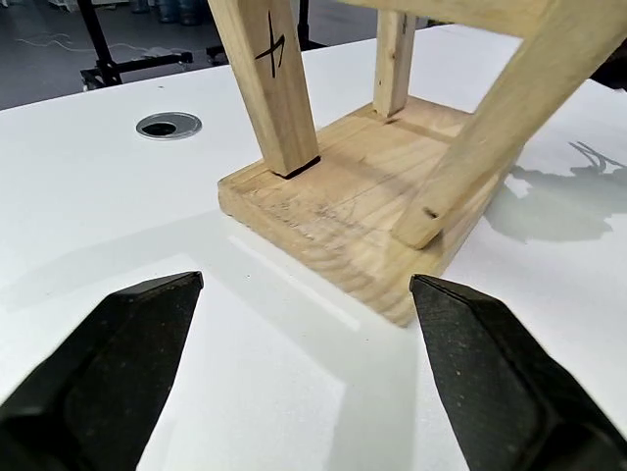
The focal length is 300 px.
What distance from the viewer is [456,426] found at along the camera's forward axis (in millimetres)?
71

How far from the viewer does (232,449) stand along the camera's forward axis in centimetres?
11.9

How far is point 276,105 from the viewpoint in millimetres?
183

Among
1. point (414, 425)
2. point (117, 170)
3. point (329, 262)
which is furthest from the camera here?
point (117, 170)

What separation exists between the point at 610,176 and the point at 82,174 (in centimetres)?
47.2

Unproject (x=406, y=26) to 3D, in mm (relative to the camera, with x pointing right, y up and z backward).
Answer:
(78, 194, -252)

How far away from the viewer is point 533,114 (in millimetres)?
106

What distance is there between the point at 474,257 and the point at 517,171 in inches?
5.70

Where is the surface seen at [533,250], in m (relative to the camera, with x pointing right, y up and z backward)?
(0.153, 0.005, -0.207)

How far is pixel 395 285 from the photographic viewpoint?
0.157 metres

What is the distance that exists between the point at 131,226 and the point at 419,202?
0.595 ft

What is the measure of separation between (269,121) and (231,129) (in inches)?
5.21

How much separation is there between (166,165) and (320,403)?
0.222m

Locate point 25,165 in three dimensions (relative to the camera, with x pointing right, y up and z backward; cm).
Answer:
(-23.0, 7.4, -23.6)

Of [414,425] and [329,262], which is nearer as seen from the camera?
[414,425]

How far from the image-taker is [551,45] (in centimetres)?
9.3

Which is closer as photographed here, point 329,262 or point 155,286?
point 155,286

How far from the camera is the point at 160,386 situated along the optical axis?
7.3 centimetres

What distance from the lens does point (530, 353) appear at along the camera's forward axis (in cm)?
5.7

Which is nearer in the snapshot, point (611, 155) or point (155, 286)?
point (155, 286)

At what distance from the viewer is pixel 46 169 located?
234 mm

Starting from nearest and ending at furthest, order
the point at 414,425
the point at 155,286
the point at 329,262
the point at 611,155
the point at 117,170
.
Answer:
1. the point at 155,286
2. the point at 414,425
3. the point at 329,262
4. the point at 117,170
5. the point at 611,155

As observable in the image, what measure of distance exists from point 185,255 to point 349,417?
0.130m
